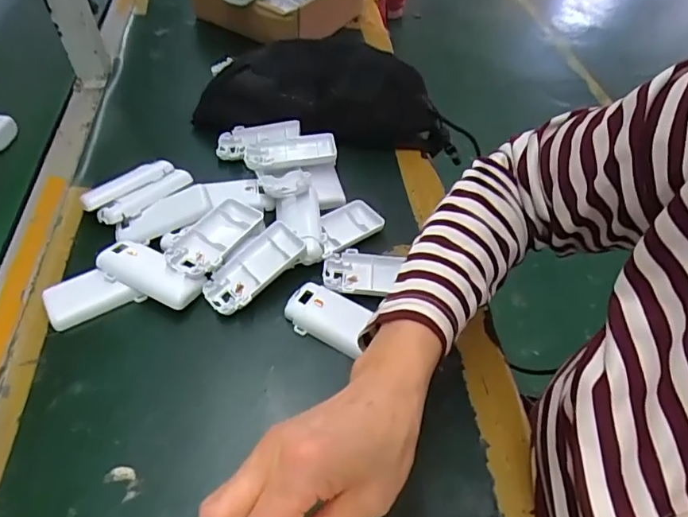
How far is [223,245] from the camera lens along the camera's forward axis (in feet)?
1.502

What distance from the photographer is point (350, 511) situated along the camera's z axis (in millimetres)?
232

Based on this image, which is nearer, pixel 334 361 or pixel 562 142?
pixel 562 142

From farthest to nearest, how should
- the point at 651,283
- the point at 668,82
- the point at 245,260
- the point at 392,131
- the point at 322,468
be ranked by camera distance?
the point at 392,131, the point at 245,260, the point at 668,82, the point at 651,283, the point at 322,468

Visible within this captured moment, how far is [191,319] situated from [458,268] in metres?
0.238

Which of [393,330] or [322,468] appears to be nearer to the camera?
[322,468]

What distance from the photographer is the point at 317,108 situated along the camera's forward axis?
0.585 metres

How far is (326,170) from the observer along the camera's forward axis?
0.528 metres

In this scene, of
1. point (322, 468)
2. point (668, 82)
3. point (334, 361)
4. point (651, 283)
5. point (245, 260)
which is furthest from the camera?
point (245, 260)

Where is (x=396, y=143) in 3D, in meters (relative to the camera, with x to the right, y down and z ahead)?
(0.064, -0.140, 0.614)

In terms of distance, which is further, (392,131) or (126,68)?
(126,68)

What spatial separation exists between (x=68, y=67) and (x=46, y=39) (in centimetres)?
4.0

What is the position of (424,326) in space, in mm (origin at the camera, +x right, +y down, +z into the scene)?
(46, 39, 286)

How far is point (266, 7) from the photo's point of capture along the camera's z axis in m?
0.778

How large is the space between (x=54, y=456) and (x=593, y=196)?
397 millimetres

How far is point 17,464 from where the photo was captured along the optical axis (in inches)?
13.36

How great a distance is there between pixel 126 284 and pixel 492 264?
0.303m

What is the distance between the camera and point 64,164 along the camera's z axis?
21.97 inches

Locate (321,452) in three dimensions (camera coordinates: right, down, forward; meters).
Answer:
(-0.010, 0.086, 0.219)

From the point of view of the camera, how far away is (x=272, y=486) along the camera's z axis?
0.222 m

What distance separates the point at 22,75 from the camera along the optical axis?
2.131 ft

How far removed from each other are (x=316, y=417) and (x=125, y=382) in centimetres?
21.0

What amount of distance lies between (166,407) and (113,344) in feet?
0.253
